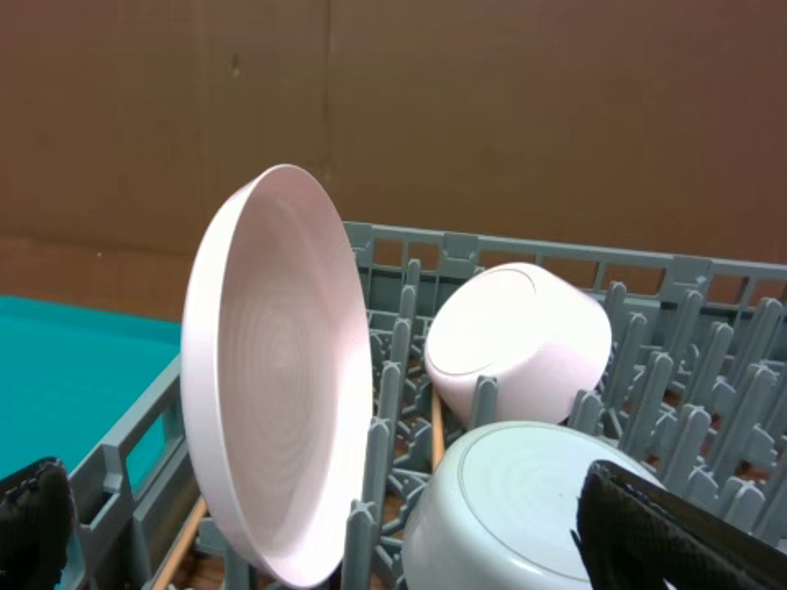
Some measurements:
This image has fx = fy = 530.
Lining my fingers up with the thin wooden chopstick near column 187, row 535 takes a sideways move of 7.3 centimeters left.
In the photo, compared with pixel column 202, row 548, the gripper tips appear higher.
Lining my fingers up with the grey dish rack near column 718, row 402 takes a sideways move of 28.7 centimeters right.
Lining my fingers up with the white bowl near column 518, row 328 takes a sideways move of 11.1 centimeters right.
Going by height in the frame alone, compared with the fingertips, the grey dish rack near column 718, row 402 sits higher.
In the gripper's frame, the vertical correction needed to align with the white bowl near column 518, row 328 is 7.4 centimeters down.
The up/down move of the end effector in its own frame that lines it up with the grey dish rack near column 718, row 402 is 16.1 centimeters down.
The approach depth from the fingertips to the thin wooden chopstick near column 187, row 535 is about 13.1 centimeters.
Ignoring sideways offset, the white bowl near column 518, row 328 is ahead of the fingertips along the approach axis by 19.8 centimeters.
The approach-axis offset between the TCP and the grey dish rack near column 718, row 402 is 24.7 centimeters.
